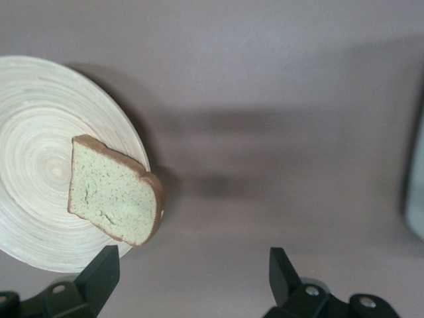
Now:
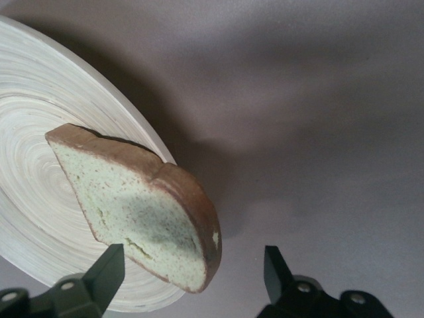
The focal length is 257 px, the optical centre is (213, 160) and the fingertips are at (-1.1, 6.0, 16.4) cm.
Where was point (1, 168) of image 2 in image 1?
[6, 146]
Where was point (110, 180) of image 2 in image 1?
[112, 173]
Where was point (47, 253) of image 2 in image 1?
[8, 219]
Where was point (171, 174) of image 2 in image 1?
[152, 176]
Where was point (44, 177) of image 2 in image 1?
[42, 161]
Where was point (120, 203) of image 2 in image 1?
[112, 186]
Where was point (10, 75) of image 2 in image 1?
[65, 99]
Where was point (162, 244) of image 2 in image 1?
[129, 213]
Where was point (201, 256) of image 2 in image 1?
[152, 220]
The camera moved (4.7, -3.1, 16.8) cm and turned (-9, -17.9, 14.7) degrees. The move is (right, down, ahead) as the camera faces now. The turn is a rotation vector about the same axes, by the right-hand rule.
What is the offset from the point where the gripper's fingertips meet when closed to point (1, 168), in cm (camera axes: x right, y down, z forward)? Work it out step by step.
Match in image 1: (6, 146)
Lens distortion: small
Without the rotation = (6, 146) rotated by (9, 17.9, -14.7) degrees = (111, 146)
Parallax in x = 111 − 1 = 110 px
Pixels from centre = 111 − 213 = -102 px
Depth = (focal length × move right − pixels from centre × move ahead) / parallax = (257 × 4.7 − (-102) × 16.8) / 110 = (1207.9 − (-1713.6)) / 110 = 2921.5 / 110 = 26.6 cm
Right of the camera ≈ -22.2 cm
Down from the camera ≈ 0.9 cm
Offset = (right, down, depth) − fingertips = (-22.2, 0.9, 26.6) − (-1.1, 6.0, 16.4) = (-21.1, -5.1, 10.2) cm
If I closed now, would that point be between the fingertips? no
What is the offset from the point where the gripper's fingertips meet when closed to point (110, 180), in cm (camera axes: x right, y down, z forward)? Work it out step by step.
Match in image 1: (112, 173)
Lens distortion: small
Without the rotation = (112, 173) rotated by (9, 17.9, -14.7) degrees = (197, 147)
Parallax in x = 197 − 110 = 87 px
Pixels from centre = 197 − 213 = -16 px
Depth = (focal length × move right − pixels from centre × move ahead) / parallax = (257 × 4.7 − (-16) × 16.8) / 87 = (1207.9 − (-268.8)) / 87 = 1476.7 / 87 = 17.0 cm
Right of the camera = (x − centre x) × depth / focal length = (110 − 213) × 17.0 / 257 = -6.8 cm
Down from the camera = (y − centre y) × depth / focal length = (180 − 160) × 17.0 / 257 = 1.3 cm
Offset = (right, down, depth) − fingertips = (-6.8, 1.3, 17.0) − (-1.1, 6.0, 16.4) = (-5.7, -4.7, 0.6) cm
If I closed now, would that point be between the fingertips? no
